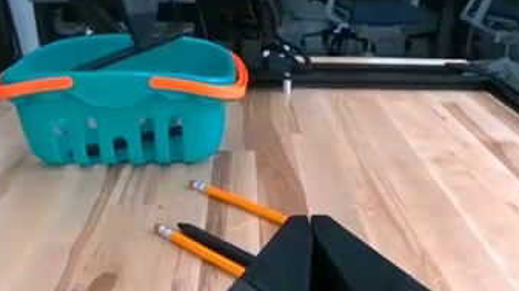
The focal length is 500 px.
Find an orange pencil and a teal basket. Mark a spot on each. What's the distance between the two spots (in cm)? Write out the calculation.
Orange pencil: at (167, 231), depth ~ 39.9 cm
Teal basket: at (136, 111), depth ~ 45.9 cm
Offset in the image plane ~ 10.9 cm
Depth offset = 45.9 - 39.9 = 6.0 cm
Distance = sqrt(offset in the image plane**2 + depth offset**2) = sqrt(10.9**2 + 6.0**2) = 12.4 cm
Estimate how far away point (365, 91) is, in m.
0.745
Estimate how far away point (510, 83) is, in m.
0.733
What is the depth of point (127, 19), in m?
0.483
